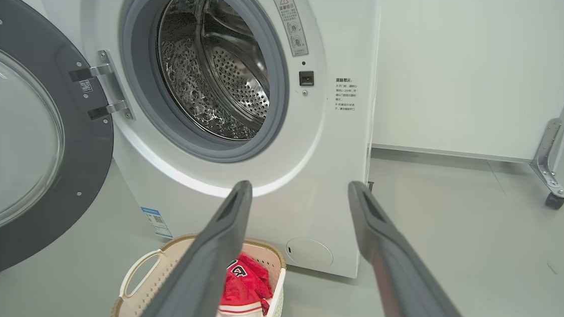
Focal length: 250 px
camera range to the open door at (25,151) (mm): 380
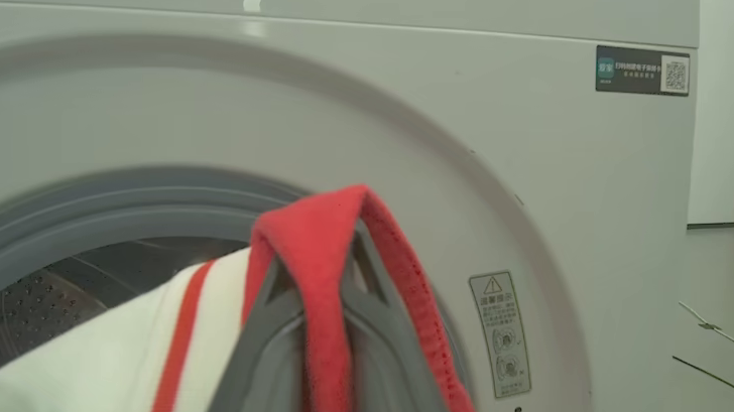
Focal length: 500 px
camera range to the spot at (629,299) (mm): 296
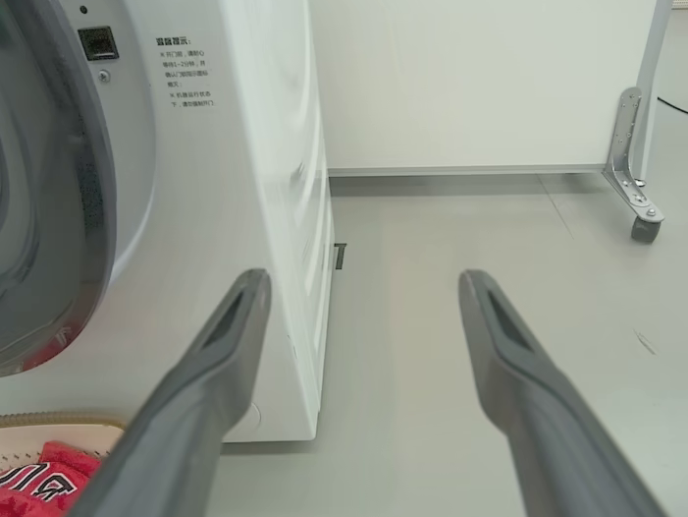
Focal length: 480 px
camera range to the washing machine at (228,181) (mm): 352
